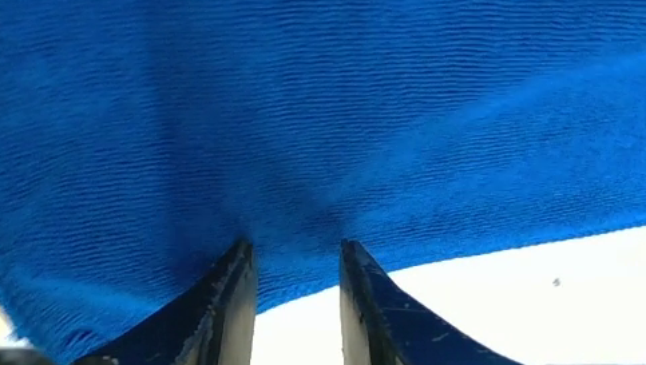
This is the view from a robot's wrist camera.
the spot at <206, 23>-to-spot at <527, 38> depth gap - 26 mm
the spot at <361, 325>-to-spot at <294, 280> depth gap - 61 mm
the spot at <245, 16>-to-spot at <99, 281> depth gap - 21 mm
